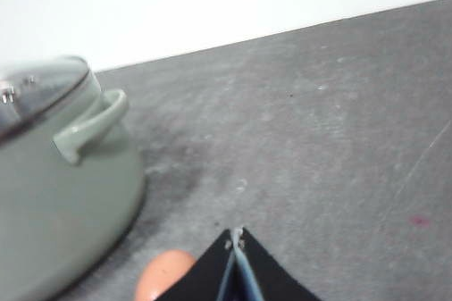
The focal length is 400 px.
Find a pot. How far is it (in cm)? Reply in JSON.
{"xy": [32, 189], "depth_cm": 27.8}
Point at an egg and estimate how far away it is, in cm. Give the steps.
Location: (163, 276)
Edge pixels: (134, 295), (187, 252)
Apparent size = sqrt((187 - 134)**2 + (295 - 252)**2) = 68 px
True size ~ 4.4 cm
Distance from the camera = focal length * true size / apparent size = 400 * 4.4 / 68 = 25.9 cm
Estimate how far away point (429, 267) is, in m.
0.251
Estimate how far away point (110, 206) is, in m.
0.329
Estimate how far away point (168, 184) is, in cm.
42.6
